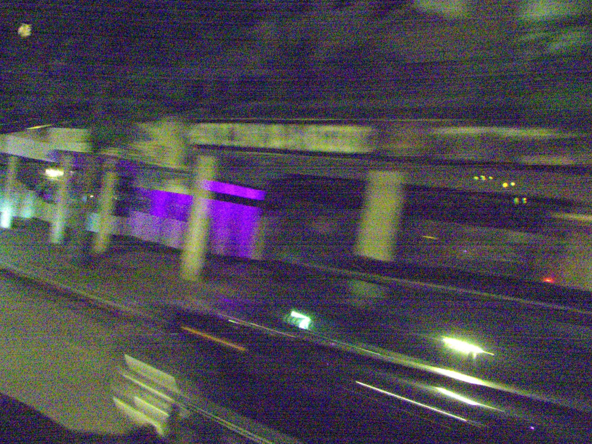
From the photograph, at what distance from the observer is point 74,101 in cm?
772

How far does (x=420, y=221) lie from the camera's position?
7.54 m

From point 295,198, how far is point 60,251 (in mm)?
6282

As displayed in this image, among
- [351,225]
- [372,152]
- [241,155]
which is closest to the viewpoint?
[372,152]

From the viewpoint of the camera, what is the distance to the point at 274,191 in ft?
38.8

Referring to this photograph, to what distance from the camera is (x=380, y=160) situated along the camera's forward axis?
5.81 meters

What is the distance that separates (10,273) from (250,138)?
17.3 feet

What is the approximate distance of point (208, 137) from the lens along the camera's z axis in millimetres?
7547

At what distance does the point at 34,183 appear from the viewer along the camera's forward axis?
60.2 ft

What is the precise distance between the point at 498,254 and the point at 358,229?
8.96 feet

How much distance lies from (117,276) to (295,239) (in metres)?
4.03

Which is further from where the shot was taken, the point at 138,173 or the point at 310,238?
the point at 138,173

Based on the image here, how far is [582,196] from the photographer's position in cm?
618

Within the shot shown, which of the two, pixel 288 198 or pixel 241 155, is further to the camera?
pixel 288 198

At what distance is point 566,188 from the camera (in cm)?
621

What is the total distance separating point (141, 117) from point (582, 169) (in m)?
6.77

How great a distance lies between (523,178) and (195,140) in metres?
5.98

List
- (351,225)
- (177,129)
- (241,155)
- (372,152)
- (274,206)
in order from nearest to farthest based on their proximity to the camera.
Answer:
(372,152) < (241,155) < (351,225) < (177,129) < (274,206)

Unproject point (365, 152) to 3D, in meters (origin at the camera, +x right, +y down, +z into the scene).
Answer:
(1.10, -1.07, 5.89)

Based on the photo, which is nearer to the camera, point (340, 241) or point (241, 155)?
point (241, 155)

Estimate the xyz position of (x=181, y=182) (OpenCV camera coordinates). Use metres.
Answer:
(-3.49, -1.17, 11.05)

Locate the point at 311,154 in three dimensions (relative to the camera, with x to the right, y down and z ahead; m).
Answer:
(0.27, -1.13, 6.41)

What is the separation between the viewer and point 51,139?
10.7 metres
